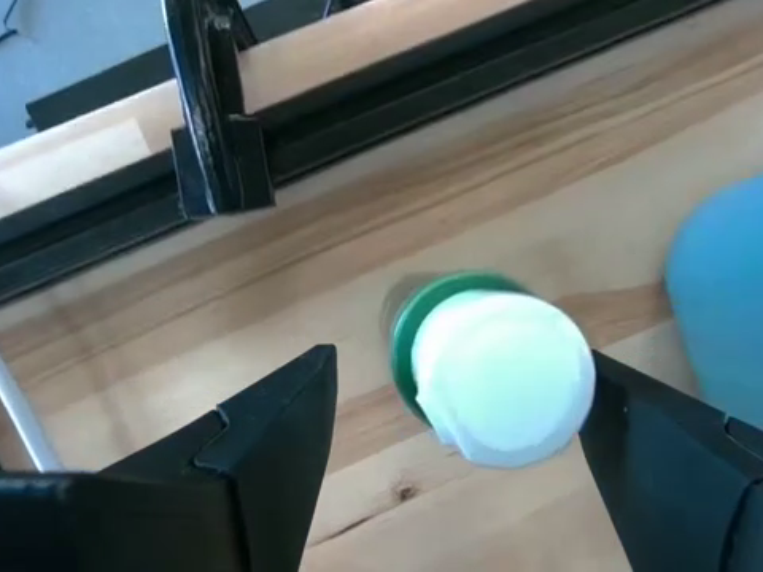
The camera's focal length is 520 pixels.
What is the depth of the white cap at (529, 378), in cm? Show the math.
True span ≈ 2.6 cm
Edge pixels: (415, 378), (593, 378)
Apparent span = 593 − 415 = 178 px
Depth = focal length × true span ÷ apparent span = 520 × 2.6 ÷ 178 = 7.6 cm
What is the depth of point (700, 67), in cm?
17.8
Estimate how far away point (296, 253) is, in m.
0.171
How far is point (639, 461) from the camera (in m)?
0.079
